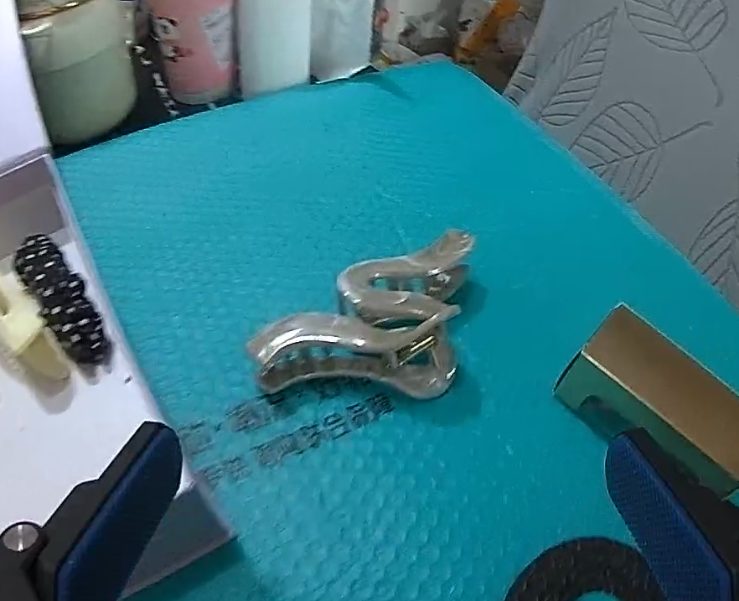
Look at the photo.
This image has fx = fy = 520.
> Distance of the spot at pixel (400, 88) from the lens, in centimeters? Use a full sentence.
The z-distance from the camera to the spot at pixel (400, 88) is 39.8 cm.
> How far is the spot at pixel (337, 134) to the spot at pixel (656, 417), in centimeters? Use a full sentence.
The spot at pixel (337, 134) and the spot at pixel (656, 417) sit about 27.5 cm from each other.
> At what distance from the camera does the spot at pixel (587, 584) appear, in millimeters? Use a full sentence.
From where the picture was taken, the spot at pixel (587, 584) is about 177 mm away.
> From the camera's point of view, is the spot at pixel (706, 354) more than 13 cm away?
yes
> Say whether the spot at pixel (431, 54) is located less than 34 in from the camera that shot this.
no
